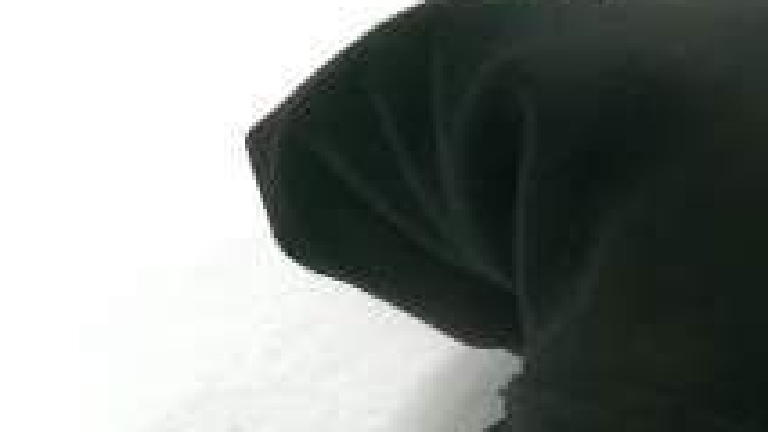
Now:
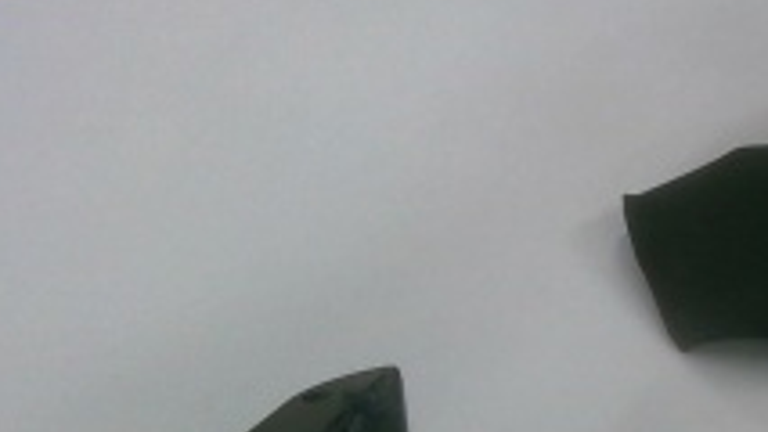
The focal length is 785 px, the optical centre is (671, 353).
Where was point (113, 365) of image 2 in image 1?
out of view
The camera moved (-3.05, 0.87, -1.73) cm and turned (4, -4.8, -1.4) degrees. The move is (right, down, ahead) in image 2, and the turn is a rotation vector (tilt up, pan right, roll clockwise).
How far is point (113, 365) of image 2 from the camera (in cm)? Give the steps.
In image 1: out of view, so can't triangulate
Depth by eye ~ 18.4 cm
